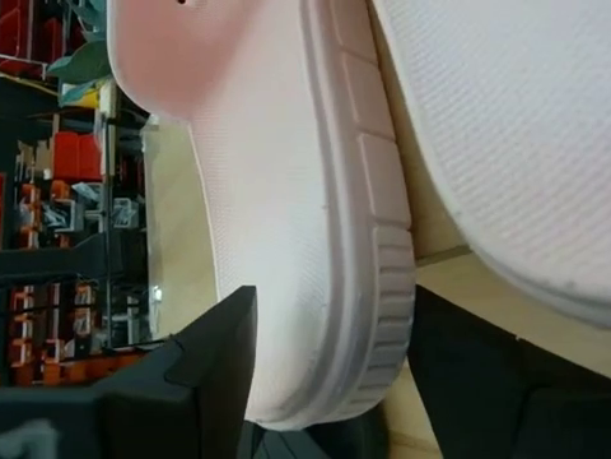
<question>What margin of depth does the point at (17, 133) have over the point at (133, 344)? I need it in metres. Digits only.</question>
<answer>2.26</answer>
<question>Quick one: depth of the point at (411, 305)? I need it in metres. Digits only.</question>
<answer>0.09</answer>
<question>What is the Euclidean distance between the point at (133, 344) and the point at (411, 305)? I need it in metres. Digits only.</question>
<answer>2.12</answer>
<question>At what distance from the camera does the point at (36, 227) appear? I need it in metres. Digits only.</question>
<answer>1.84</answer>
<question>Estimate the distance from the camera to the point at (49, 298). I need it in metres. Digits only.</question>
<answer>1.87</answer>
